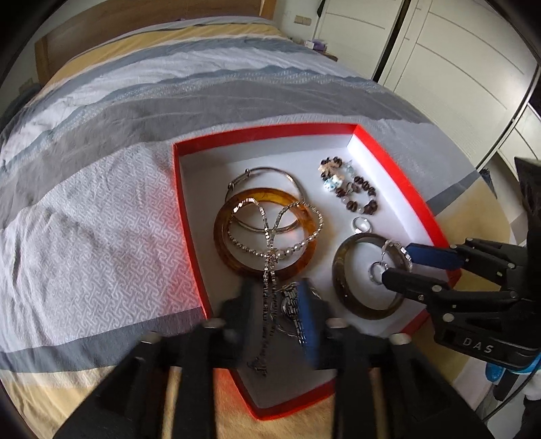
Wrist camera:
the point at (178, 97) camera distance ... 10 inches
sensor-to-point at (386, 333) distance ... 5 inches
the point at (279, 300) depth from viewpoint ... 5 inches
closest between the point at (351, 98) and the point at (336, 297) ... the point at (336, 297)
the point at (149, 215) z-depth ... 6 inches
